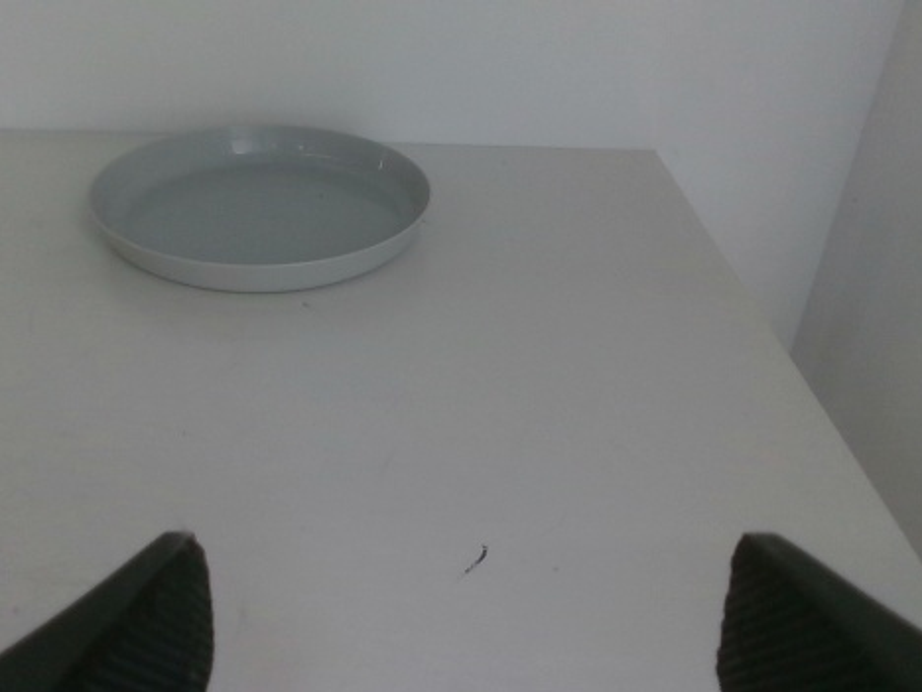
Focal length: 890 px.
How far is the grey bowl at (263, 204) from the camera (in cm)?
48.5
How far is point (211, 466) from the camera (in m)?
0.34
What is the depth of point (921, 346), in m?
0.56
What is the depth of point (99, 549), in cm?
30.7
